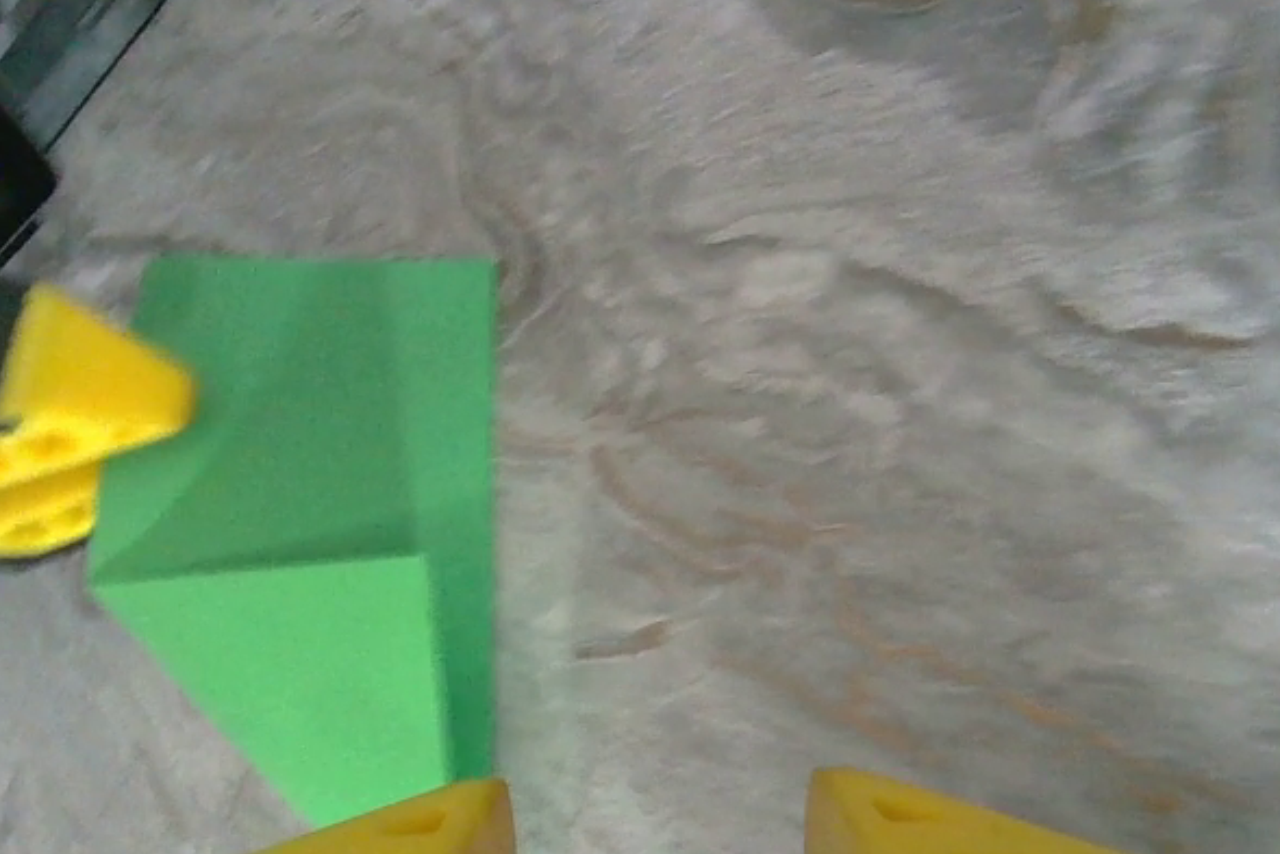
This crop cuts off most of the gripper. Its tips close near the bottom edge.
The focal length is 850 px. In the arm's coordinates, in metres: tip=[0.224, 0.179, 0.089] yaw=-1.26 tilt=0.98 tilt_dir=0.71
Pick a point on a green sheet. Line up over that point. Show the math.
Green sheet: at (292, 548)
Going straight down, the gripper lands at: (869, 837)
Offset right in the picture ≈ -0.122 m
Offset up in the picture ≈ 0.068 m
Picture right, in the arm's axes = (cos(yaw), sin(yaw)) = (cos(-1.26), sin(-1.26)) = (0.306, -0.952)
Picture up, in the arm's axes = (-sin(yaw), cos(yaw)) = (0.952, 0.306)
Move = offset right × picture right + offset up × picture up = -0.122 × (0.306, -0.952) + 0.068 × (0.952, 0.306) = (0.027, 0.137) m
New position = tip + move = (0.224, 0.179) + (0.027, 0.137) = (0.251, 0.316) m
Length of the move = √(0.027² + 0.137²) = 0.140 m
Lined up before moving (within 0.02 m)? 0.140 ≥ 0.02, so no
